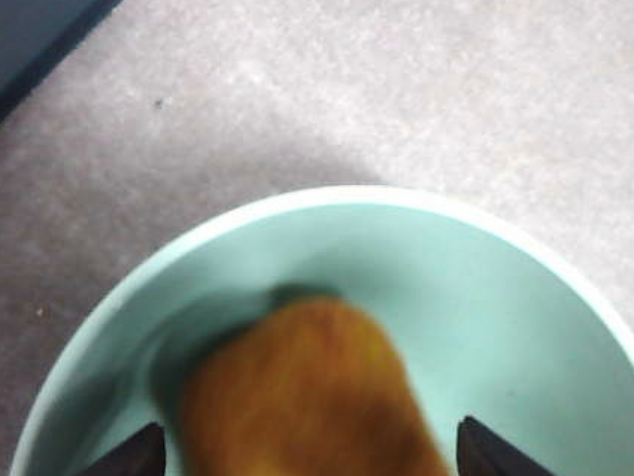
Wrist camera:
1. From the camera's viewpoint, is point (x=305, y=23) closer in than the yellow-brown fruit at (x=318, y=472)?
no
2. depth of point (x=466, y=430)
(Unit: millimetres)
It's about 114 millimetres away.
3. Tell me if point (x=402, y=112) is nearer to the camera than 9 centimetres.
no
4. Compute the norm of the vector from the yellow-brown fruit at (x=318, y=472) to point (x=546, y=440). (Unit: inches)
Somewhere around 2.4 inches.
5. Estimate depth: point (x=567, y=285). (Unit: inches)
I'd say 5.0 inches.
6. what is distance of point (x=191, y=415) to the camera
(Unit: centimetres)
Somewhere near 13.7 centimetres.
